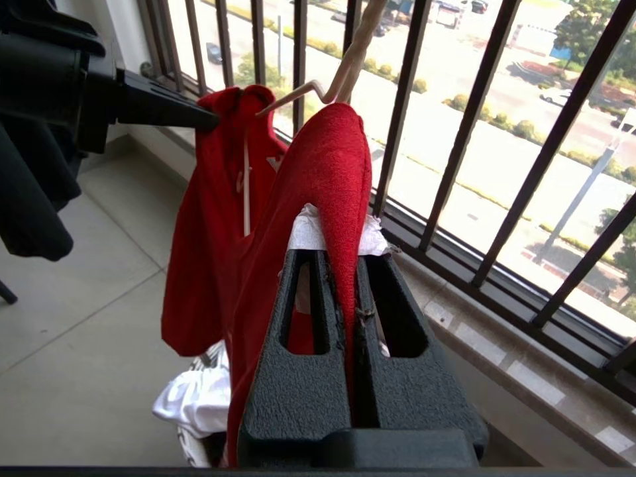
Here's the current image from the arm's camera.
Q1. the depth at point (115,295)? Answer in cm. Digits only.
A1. 121

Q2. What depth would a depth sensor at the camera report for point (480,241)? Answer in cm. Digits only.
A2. 88

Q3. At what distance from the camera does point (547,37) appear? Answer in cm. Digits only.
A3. 59

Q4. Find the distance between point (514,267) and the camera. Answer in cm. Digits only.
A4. 85

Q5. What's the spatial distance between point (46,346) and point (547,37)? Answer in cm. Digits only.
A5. 128

